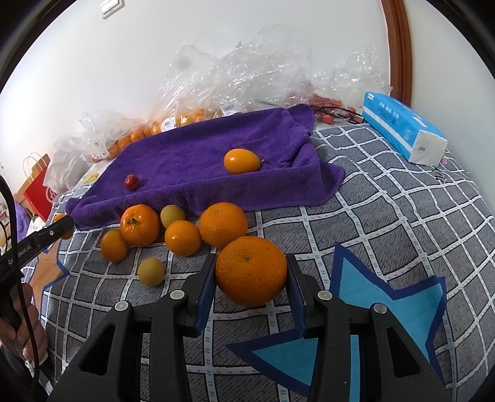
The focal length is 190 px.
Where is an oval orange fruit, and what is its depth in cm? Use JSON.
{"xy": [251, 265], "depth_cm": 9.4}
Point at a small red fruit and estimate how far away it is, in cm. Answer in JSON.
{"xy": [131, 183], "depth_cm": 24.0}
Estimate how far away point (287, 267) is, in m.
0.100
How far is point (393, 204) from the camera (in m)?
0.138
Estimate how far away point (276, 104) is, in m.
0.344
